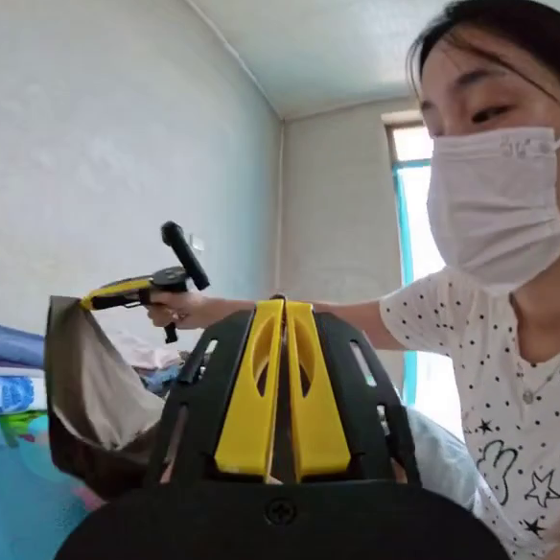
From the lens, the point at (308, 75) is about 227 centimeters away.
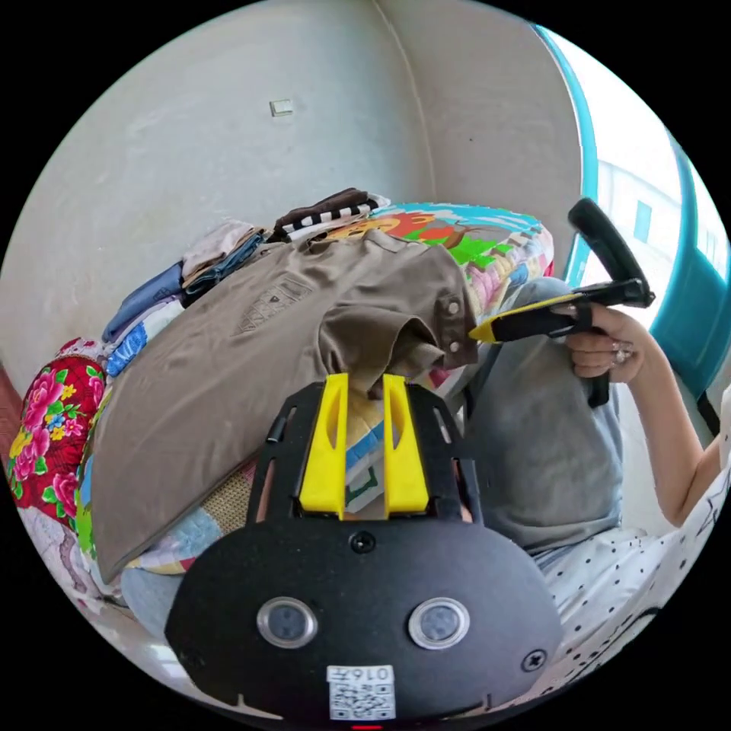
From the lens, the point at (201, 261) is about 56 centimeters away.
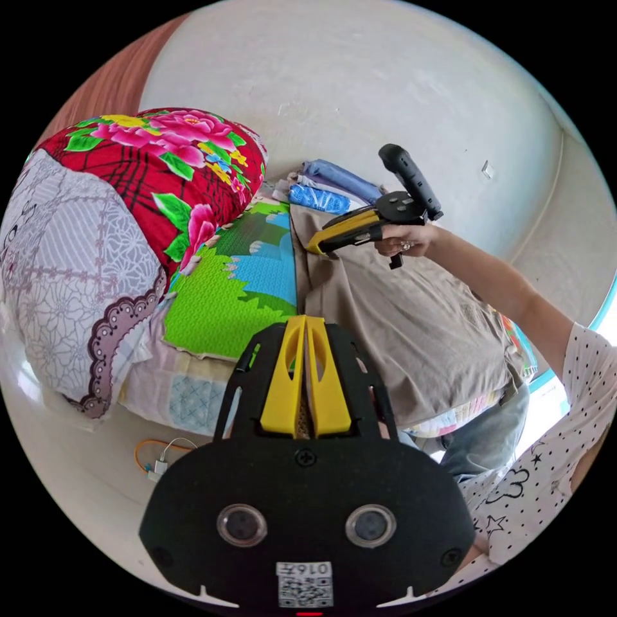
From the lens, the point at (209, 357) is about 19 centimeters away.
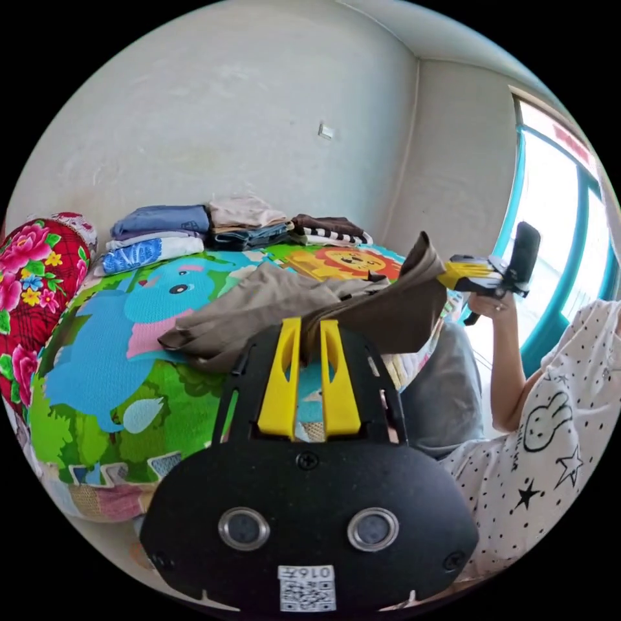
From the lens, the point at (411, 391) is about 50 centimeters away.
